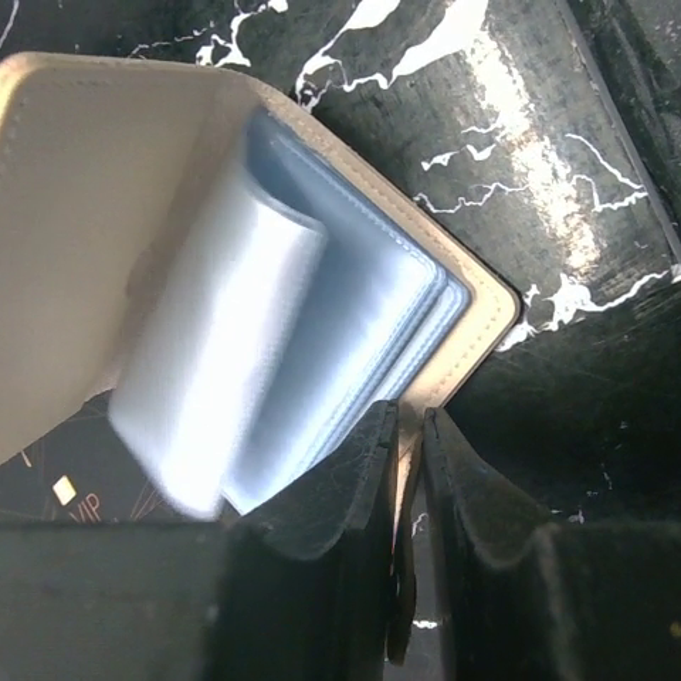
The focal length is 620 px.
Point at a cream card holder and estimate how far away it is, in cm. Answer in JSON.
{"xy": [187, 263], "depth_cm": 14.1}
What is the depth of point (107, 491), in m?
0.223
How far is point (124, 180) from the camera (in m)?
0.117
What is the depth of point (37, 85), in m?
0.088
